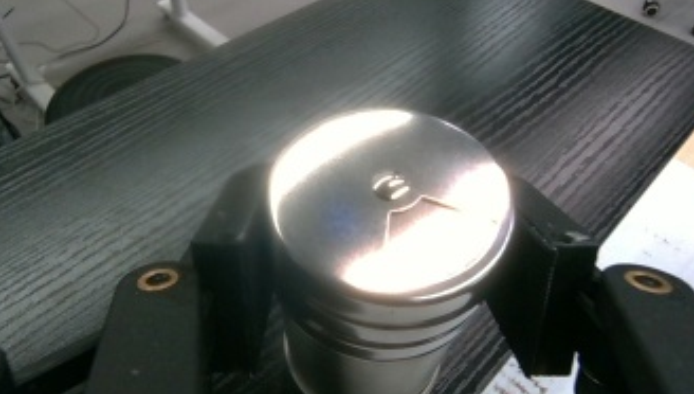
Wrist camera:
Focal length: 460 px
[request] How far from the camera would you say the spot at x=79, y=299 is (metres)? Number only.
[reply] 0.151
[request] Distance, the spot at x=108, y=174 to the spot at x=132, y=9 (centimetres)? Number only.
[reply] 200.5
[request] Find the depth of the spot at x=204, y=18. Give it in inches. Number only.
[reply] 72.9
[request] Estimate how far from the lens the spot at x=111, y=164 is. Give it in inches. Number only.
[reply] 7.4
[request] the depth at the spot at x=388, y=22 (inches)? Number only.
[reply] 10.3
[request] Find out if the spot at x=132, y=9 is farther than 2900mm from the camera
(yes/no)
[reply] No.
